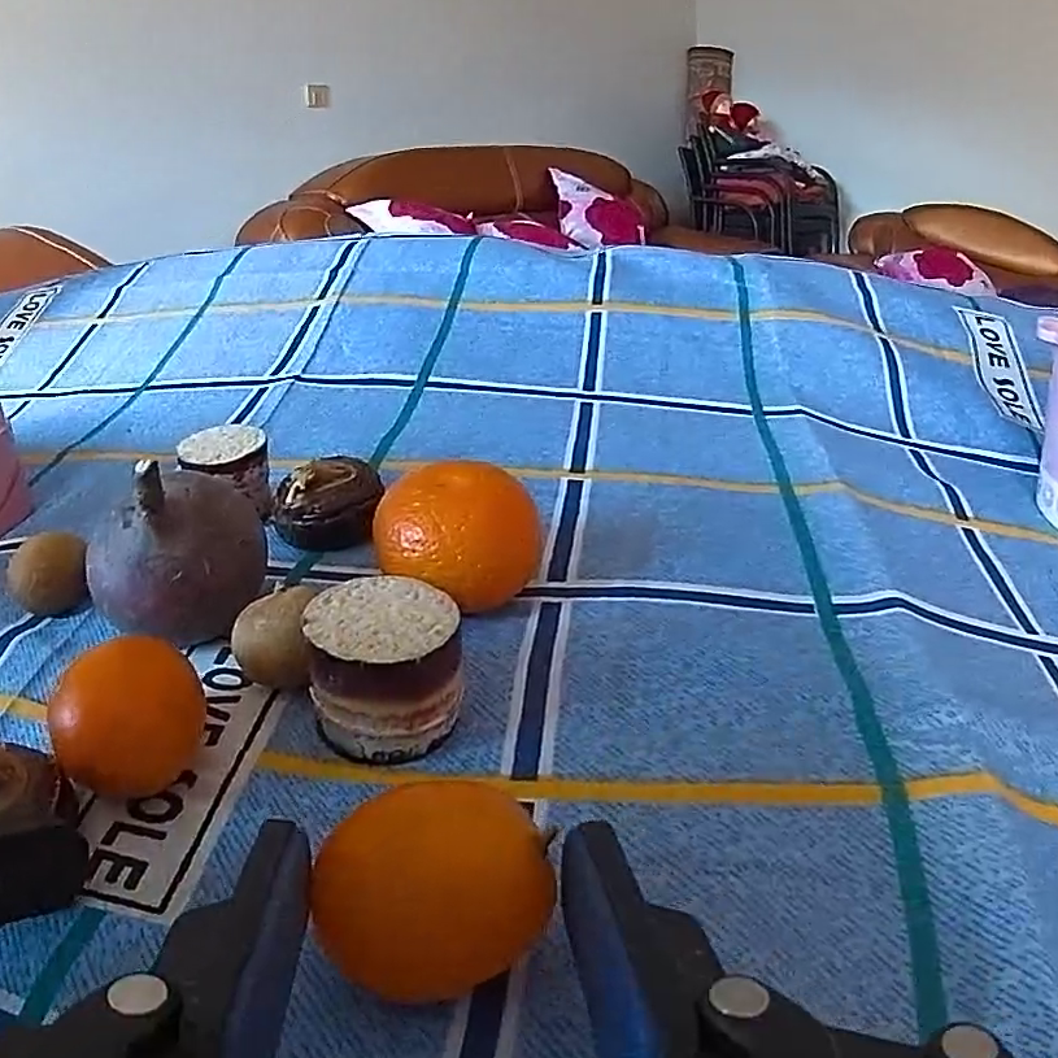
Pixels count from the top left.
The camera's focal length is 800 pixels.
the smooth round orange located at (431, 882) or the purple fruit farther away:
purple fruit
the smooth round orange located at (431, 882) grip opening (centimetres):
3.6
est. distance the smooth round orange located at (431, 882) to the purple fruit located at (178, 560) (centimetres):
11.7
